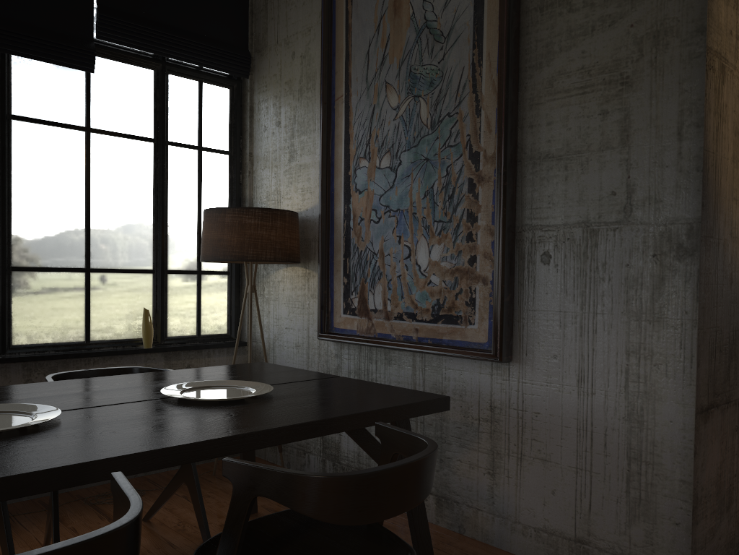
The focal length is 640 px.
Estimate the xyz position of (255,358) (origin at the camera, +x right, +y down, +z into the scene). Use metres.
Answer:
(-0.99, 0.52, 5.58)

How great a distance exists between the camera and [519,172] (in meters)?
3.62

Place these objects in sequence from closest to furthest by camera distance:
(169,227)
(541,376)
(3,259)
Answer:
(541,376) → (3,259) → (169,227)

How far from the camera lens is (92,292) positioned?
479cm

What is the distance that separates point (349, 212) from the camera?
4578 mm

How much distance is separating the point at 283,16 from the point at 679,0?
3239 millimetres

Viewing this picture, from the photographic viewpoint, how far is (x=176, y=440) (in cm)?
219

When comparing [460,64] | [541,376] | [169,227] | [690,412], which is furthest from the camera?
[169,227]

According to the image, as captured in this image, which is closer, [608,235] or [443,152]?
[608,235]

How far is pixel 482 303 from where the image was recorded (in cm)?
374

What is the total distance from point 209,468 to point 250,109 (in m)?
3.06

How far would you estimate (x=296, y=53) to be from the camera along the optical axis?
512cm

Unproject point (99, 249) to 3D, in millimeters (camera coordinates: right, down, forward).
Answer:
(-2028, -364, 4812)

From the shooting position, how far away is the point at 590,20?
3303mm

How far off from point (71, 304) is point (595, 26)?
12.8ft

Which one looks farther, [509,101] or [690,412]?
[509,101]

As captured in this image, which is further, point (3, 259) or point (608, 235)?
point (3, 259)

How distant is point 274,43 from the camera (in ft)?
17.5

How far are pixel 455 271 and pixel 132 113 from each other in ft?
9.44

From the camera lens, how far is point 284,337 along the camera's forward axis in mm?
5268

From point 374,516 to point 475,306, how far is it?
2.02 metres

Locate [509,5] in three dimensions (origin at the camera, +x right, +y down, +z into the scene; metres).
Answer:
(0.77, -1.61, 3.52)

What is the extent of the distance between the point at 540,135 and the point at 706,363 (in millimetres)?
1459
